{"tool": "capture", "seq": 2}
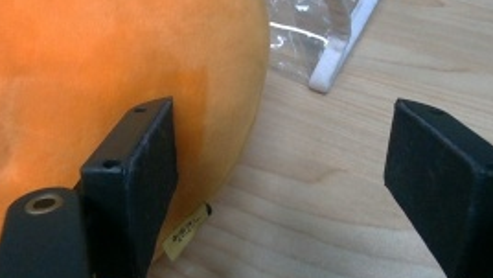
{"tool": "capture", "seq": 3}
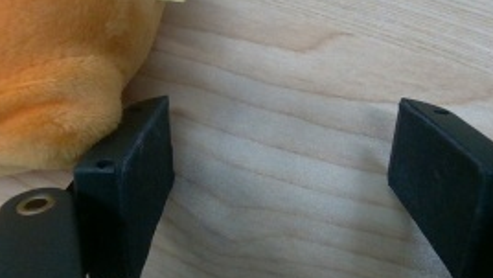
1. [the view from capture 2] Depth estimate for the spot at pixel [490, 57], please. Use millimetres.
About 233 millimetres from the camera.
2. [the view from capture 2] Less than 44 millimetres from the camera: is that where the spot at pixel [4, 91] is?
Nope
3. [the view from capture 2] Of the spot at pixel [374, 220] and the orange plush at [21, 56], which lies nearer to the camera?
That's the orange plush at [21, 56].
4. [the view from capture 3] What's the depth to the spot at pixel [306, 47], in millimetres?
Somewhere near 129 millimetres.
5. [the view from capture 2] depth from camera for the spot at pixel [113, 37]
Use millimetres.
That's 99 millimetres.
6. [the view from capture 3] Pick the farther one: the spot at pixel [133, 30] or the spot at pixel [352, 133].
The spot at pixel [352, 133] is the farther one.
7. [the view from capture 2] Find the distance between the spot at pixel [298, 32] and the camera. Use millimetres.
The camera is 241 millimetres from the spot at pixel [298, 32].
